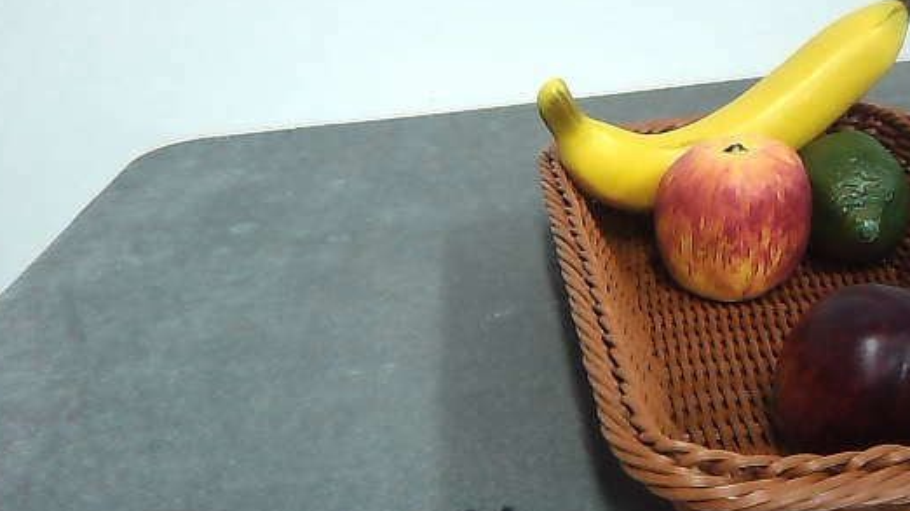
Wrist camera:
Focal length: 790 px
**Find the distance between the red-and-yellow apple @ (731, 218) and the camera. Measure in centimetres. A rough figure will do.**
34 cm.

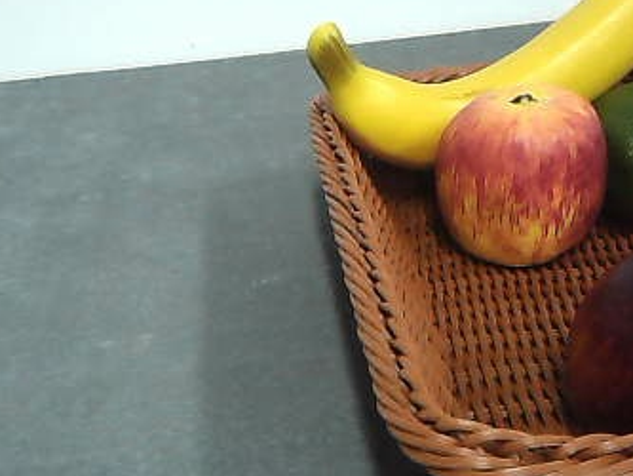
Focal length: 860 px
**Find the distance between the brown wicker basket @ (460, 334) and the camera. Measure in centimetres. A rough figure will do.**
34 cm.

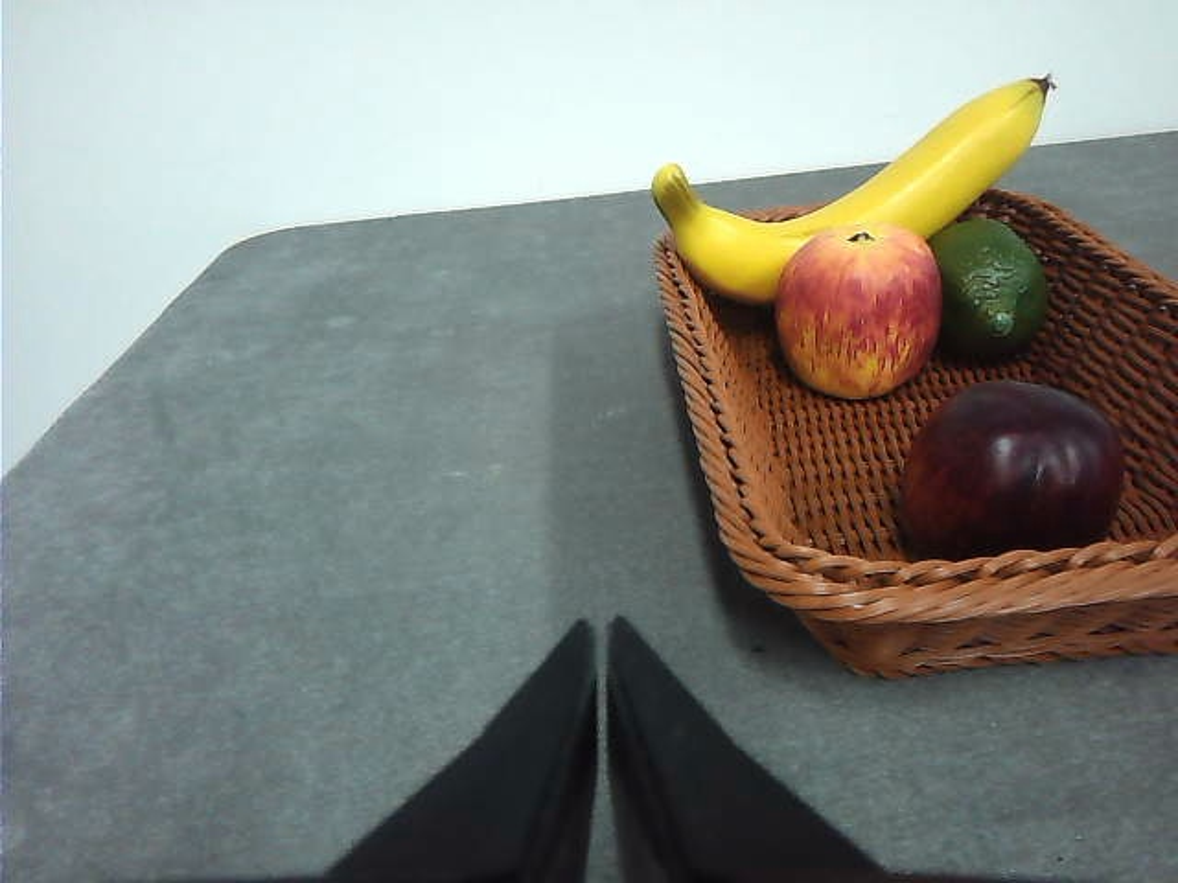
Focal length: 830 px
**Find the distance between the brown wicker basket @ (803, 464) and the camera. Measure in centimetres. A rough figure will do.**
34 cm.

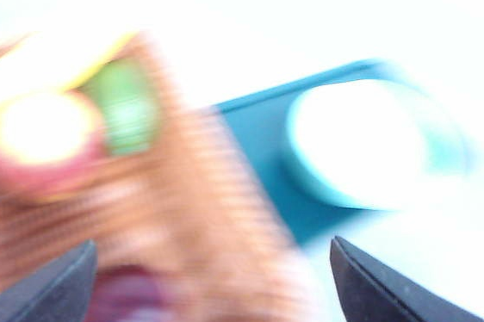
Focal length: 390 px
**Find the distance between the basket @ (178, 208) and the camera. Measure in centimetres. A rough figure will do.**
31 cm.

